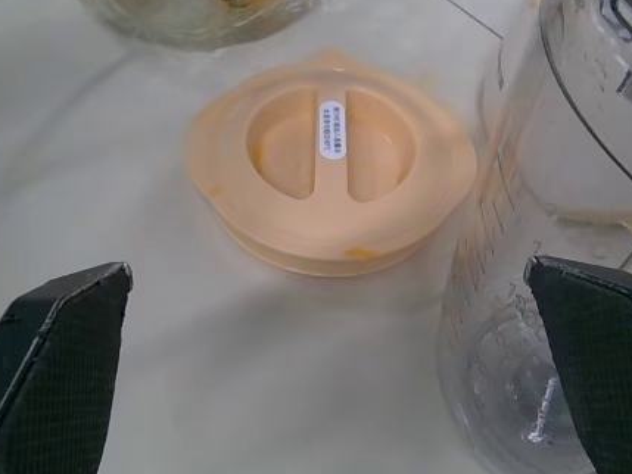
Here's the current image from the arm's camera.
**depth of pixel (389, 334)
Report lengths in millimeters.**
248

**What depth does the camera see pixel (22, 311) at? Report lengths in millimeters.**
71

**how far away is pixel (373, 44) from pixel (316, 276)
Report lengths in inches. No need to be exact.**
7

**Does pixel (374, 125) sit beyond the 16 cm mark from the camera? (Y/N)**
Y

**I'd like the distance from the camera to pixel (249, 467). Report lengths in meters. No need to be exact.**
0.21

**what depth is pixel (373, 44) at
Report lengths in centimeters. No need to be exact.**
37

